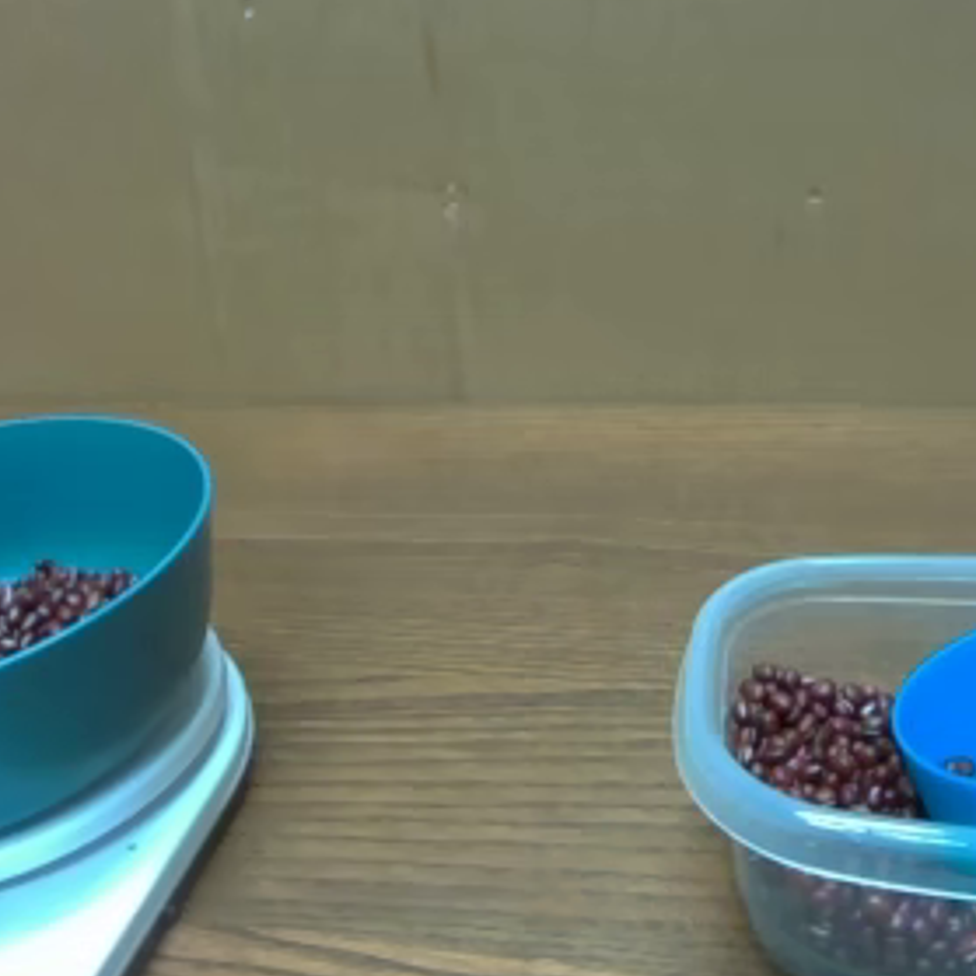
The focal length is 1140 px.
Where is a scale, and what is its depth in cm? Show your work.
Position in the image: (78, 879)
Opposite edges: (26, 823), (167, 919)
Size in pixels = √((167 - 26)² + (919 - 823)²) = 171 px
Physical size ≈ 4.7 cm
Distance = focal length · physical size / size in pixels = 1140 · 4.7 / 171 = 31.3 cm
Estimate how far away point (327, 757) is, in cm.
38.8
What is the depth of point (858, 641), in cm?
33.9
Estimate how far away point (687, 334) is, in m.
0.614
